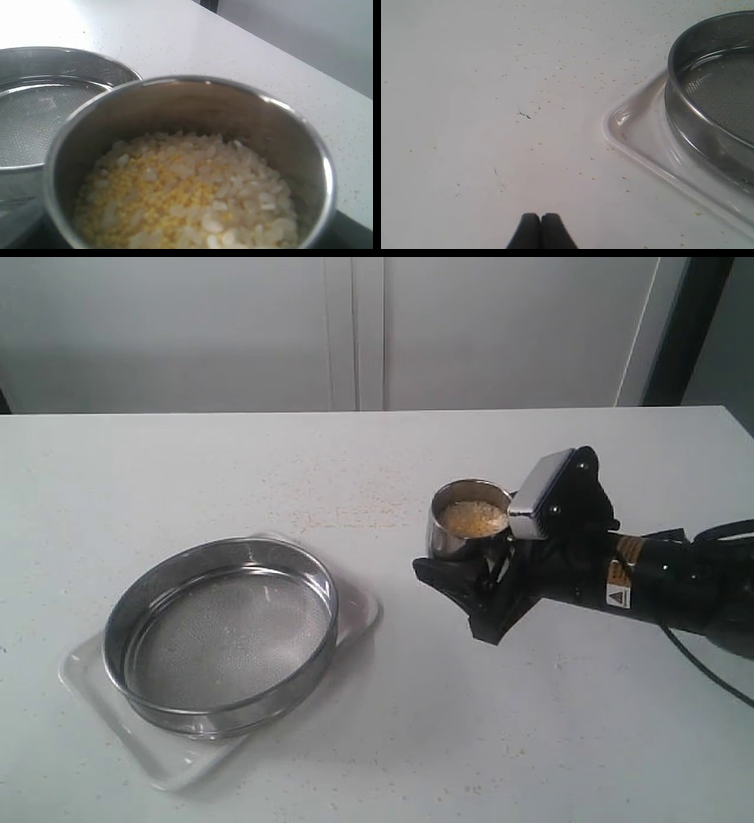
<question>Tell me the gap between the fingertips and the tray at x=638, y=136. [cm]</question>
<answer>The tray at x=638, y=136 is 20.0 cm away.</answer>
<question>The gripper tips — how far from the sieve at x=706, y=102, in cm?</question>
<answer>25.7 cm from the fingertips.</answer>
